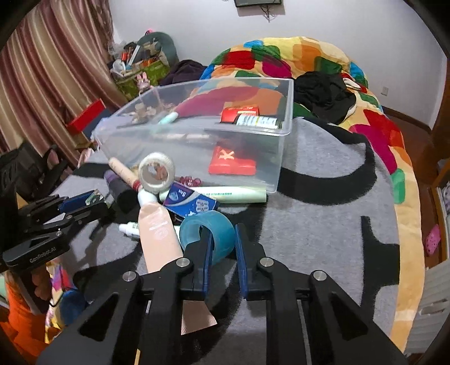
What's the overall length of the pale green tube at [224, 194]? 5.6 centimeters.
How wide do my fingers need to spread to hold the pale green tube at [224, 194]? 1.6 centimeters.
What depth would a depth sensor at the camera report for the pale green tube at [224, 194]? 15.6 centimeters.
